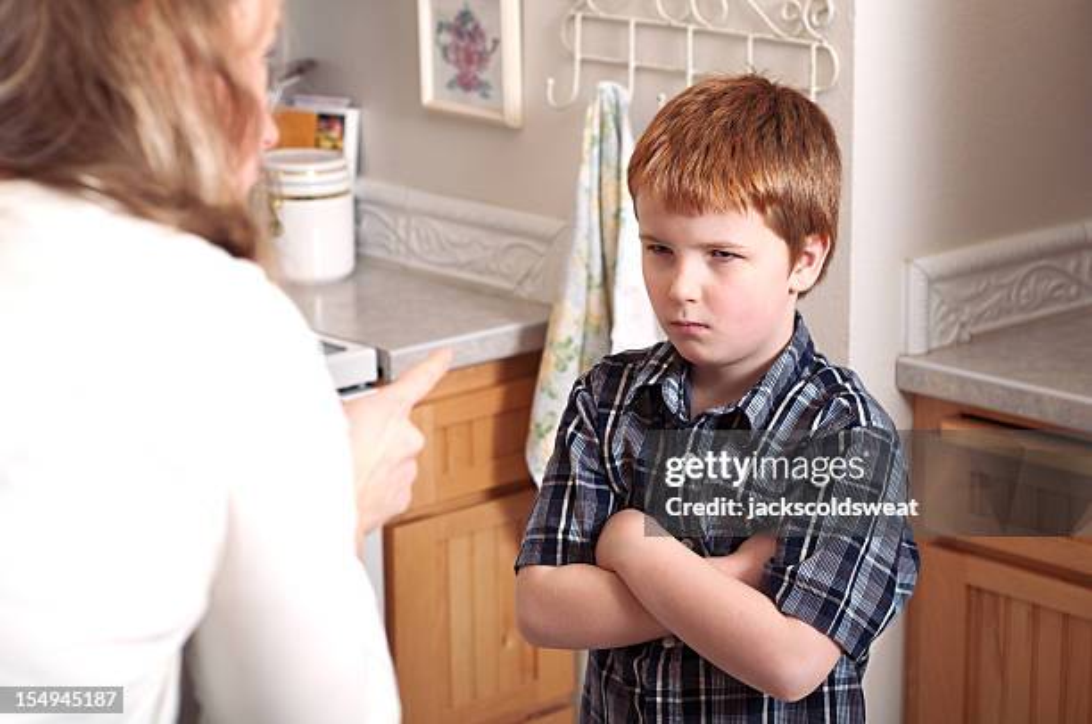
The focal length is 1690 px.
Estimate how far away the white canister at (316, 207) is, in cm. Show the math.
Edges: (308, 148), (318, 283)
Physical size ≈ 21.5 cm
Apparent size = sqrt((318 - 308)^2 + (283 - 148)^2) = 135 px
Depth = focal length * physical size / apparent size = 1690 * 21.5 / 135 = 269.1 cm
